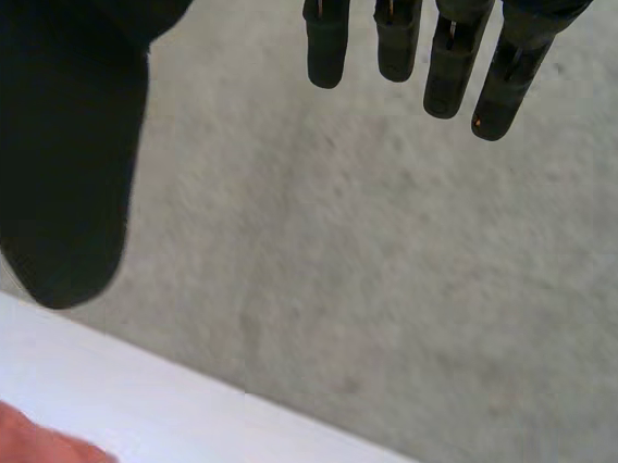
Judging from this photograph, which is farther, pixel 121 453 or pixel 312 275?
pixel 312 275

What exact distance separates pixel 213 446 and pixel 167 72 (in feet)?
1.985

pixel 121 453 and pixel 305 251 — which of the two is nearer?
pixel 121 453

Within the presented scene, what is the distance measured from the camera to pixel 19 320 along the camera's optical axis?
0.720 m

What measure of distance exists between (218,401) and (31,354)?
0.278 meters

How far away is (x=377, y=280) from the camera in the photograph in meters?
0.643

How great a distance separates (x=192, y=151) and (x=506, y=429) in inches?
25.41

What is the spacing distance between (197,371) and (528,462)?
512mm

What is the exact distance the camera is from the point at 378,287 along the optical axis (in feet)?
2.107

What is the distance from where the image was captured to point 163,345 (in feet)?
2.407

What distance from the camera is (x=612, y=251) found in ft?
1.847

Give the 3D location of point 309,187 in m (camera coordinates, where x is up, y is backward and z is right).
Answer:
(0.069, -0.676, 0.001)

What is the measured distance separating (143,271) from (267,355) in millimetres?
267

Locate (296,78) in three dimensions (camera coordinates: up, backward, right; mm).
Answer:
(245, -687, -20)

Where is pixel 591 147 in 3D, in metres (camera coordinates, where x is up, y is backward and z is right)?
(0.114, -0.574, 0.382)

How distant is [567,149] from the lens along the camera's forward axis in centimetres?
58.1

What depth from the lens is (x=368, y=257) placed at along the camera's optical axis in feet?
2.125

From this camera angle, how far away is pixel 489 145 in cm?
60.8

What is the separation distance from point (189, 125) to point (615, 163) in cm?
64.3

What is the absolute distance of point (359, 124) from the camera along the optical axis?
0.658 metres
